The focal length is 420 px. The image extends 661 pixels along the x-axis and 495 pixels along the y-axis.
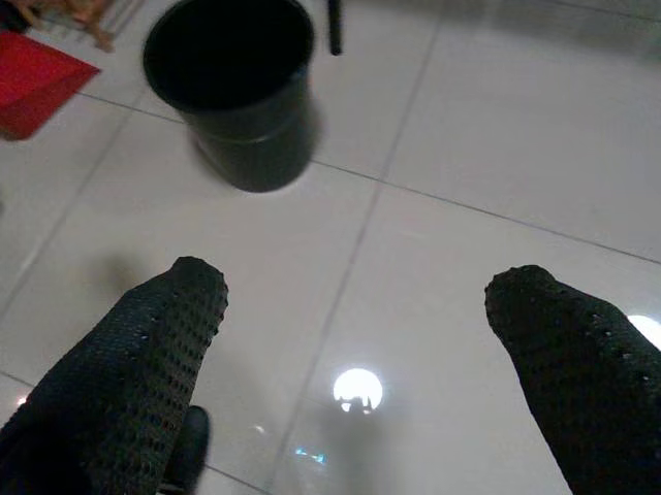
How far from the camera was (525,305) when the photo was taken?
85mm

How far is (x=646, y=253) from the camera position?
2.392 feet

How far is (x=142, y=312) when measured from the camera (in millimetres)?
70

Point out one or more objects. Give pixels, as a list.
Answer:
- bin (233, 87)

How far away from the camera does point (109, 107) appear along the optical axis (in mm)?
910

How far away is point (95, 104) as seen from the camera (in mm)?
915

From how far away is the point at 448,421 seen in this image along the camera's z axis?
649 millimetres

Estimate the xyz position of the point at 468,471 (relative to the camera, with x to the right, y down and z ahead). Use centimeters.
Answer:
(20.8, 34.1, 62.2)

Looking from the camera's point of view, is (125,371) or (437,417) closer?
(125,371)

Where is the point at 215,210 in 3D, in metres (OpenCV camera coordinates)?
(-0.223, -0.065, 0.822)

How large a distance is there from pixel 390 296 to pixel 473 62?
0.546 meters

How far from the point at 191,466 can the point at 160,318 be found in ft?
2.188

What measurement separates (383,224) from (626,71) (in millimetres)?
615

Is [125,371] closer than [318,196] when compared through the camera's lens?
Yes

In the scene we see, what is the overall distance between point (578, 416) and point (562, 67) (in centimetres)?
100.6

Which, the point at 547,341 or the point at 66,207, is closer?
the point at 547,341

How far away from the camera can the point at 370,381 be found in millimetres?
681

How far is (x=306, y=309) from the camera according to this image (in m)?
0.733
